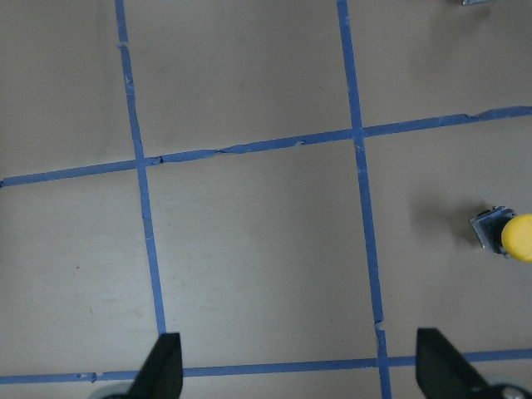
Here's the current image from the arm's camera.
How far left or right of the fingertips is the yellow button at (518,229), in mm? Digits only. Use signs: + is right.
187
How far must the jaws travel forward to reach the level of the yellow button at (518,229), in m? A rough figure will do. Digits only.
0.15
